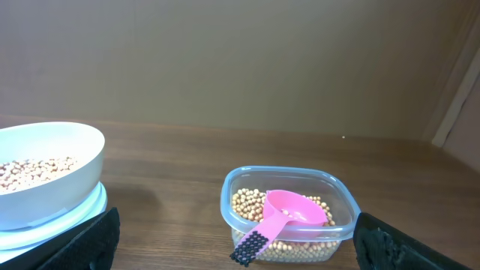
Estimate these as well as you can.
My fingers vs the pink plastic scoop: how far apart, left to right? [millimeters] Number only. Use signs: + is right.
+67
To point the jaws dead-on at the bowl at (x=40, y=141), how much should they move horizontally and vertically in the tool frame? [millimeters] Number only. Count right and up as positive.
[-287, -83]
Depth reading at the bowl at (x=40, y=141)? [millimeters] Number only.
350
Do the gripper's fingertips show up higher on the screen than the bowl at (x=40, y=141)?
no
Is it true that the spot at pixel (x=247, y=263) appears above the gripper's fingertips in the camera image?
no
